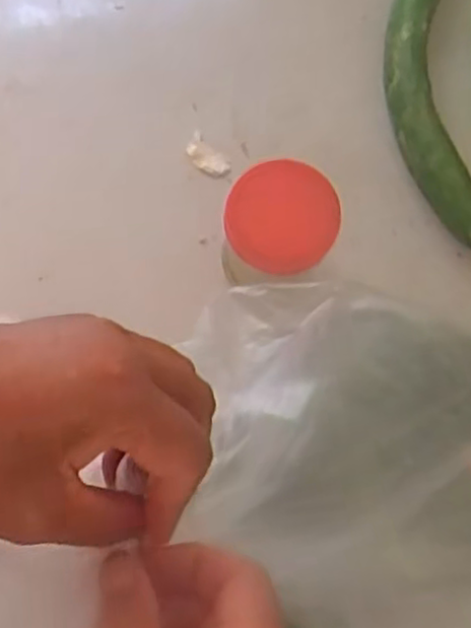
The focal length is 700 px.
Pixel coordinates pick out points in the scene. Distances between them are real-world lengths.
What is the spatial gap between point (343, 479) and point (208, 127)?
0.291 metres

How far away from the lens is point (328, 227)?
381 millimetres

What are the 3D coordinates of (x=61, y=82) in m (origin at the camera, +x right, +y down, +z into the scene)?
(-0.132, -0.176, 0.509)

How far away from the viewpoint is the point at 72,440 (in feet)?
0.709

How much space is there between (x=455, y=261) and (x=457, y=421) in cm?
17.6

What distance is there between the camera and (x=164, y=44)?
20.59 inches

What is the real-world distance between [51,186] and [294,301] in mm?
222

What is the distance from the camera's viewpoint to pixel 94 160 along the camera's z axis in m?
0.500

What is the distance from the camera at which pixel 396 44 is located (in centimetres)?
50.6

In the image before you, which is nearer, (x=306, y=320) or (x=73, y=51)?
(x=306, y=320)

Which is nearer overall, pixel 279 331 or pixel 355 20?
pixel 279 331

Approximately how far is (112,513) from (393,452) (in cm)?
14.6

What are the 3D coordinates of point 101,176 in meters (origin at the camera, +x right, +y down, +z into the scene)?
(-0.098, -0.101, 0.498)

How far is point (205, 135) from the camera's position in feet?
1.670

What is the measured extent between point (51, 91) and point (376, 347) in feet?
1.029

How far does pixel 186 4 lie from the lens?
53.0 cm

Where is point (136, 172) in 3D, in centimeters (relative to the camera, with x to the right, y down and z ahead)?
(-7.2, -10.3, 50.0)

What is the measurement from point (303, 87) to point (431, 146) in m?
0.112

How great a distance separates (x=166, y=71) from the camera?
51.8cm

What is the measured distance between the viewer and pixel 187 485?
0.250 meters

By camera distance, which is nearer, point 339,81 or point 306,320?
point 306,320

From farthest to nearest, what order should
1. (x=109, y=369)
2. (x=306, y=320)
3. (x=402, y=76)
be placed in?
1. (x=402, y=76)
2. (x=306, y=320)
3. (x=109, y=369)

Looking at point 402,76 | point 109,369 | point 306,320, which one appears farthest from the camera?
point 402,76
